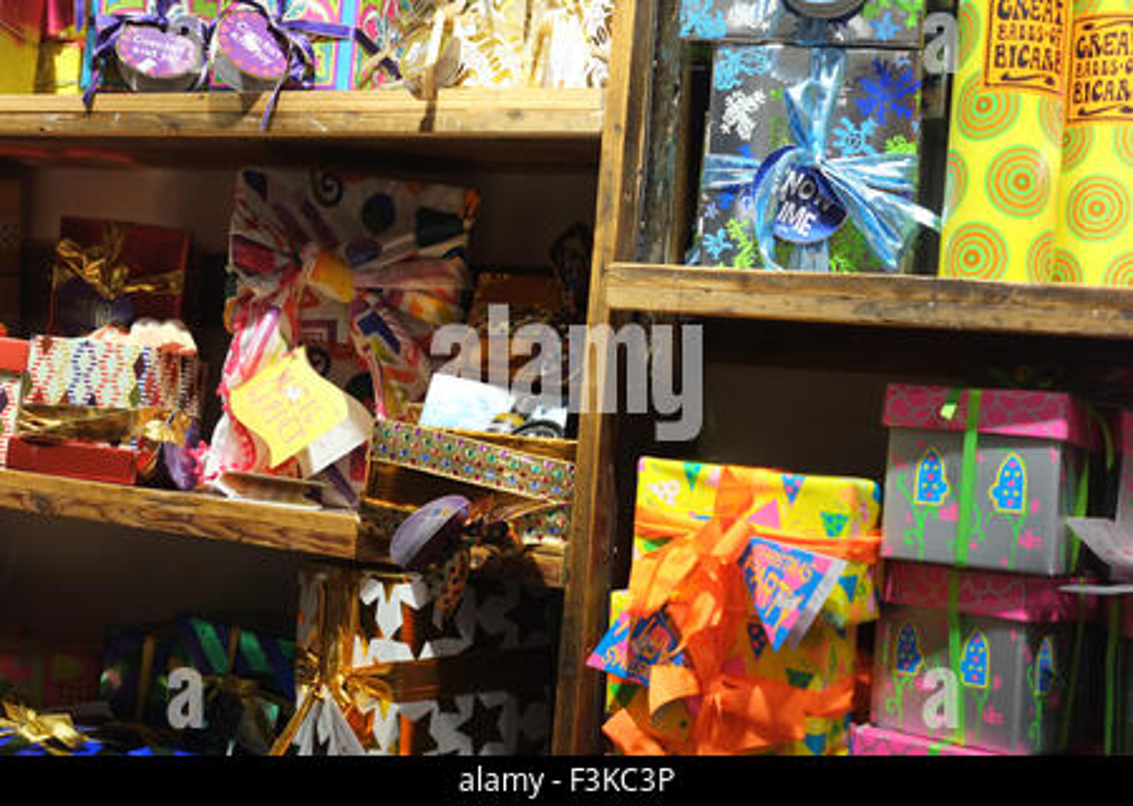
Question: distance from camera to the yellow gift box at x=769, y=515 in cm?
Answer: 103

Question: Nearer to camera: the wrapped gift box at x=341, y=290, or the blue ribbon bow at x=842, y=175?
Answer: blue ribbon bow

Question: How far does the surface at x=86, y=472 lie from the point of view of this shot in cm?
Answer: 126

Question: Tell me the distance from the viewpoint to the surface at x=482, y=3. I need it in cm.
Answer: 120

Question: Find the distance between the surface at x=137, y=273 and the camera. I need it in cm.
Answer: 139

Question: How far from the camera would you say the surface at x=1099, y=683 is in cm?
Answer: 104

